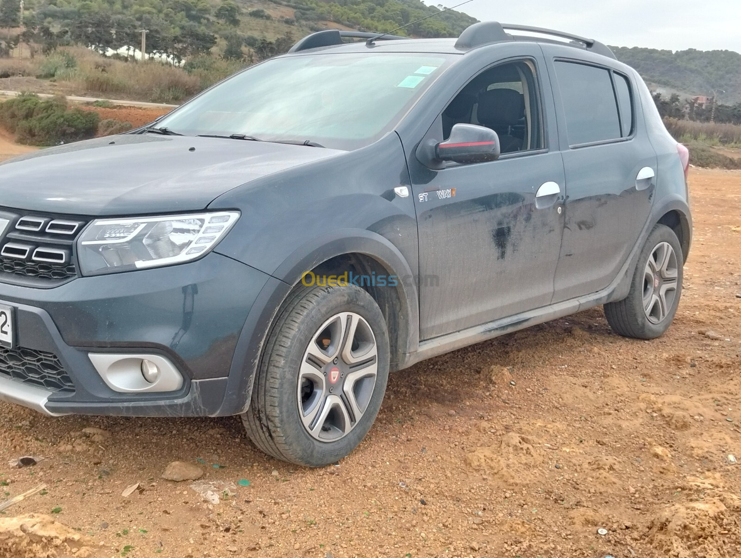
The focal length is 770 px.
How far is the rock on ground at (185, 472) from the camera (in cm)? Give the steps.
Edge pixels: (164, 469), (203, 474)
Actual size ≈ 15.1 cm
Apparent size = √((203 − 164)² + (474 − 469)²) = 39 px
Distance = focal length × actual size ÷ apparent size = 770 × 15.1 ÷ 39 = 298.1 cm
